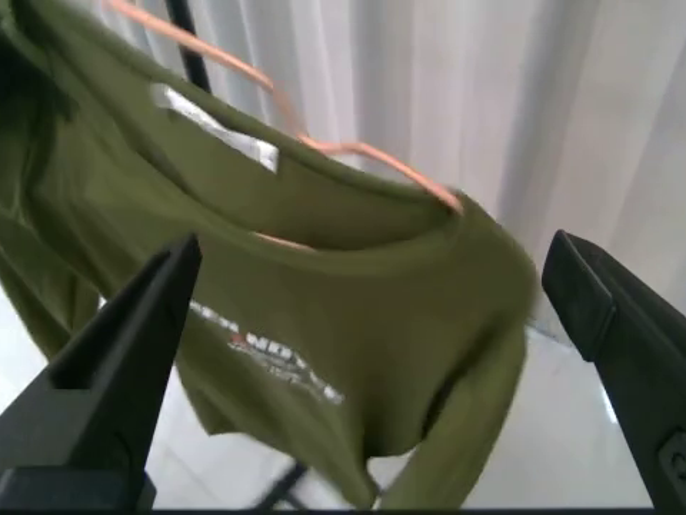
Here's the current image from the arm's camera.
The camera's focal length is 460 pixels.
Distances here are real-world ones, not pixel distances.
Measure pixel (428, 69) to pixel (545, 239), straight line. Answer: 519 mm.
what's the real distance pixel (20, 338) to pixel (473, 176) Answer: 1501 mm.
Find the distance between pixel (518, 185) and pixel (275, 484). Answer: 912 mm.
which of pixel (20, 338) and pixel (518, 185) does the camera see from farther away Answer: Pixel (20, 338).
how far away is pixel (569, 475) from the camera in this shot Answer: 1097 mm.
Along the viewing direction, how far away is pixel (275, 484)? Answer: 1104 mm.
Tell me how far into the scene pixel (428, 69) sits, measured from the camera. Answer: 1137 mm.
